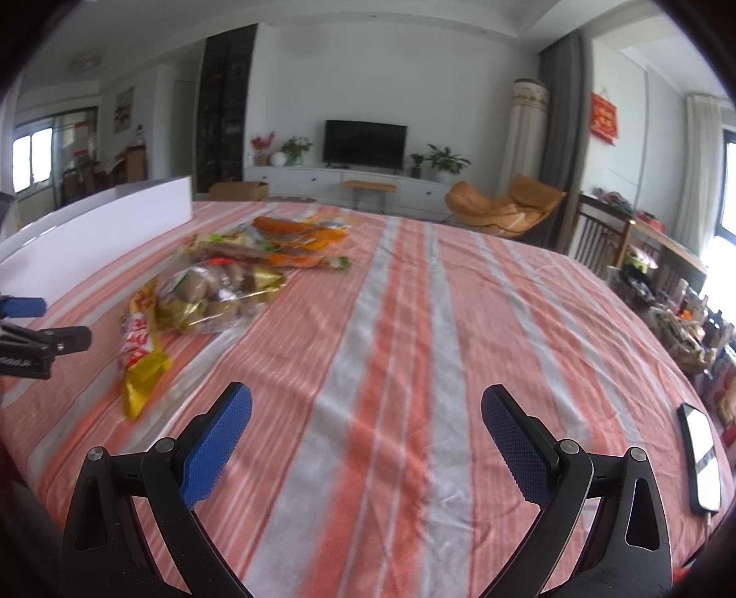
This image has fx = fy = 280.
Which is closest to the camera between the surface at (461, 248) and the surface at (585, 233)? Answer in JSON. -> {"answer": "surface at (461, 248)"}
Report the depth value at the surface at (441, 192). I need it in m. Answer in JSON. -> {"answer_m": 2.649}
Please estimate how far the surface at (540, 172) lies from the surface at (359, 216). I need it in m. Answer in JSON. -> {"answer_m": 2.545}
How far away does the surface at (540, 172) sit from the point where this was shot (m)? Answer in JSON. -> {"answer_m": 2.151}
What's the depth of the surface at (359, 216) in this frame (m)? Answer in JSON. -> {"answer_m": 0.620}
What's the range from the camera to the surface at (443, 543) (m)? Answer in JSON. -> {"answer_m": 0.108}
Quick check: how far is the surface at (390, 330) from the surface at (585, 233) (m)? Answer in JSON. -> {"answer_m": 2.360}
